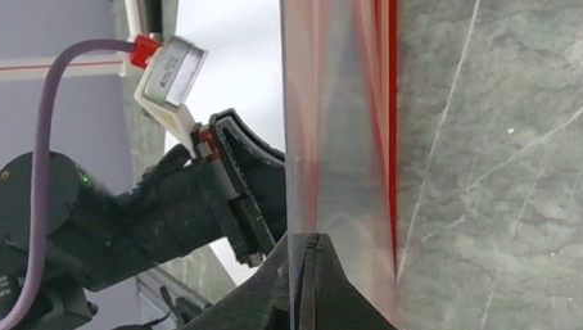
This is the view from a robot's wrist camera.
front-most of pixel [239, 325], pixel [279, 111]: pixel [239, 325]
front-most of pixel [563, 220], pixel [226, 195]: pixel [563, 220]
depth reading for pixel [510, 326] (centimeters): 33.3
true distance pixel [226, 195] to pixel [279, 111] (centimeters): 17.0
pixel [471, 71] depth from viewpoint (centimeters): 33.1
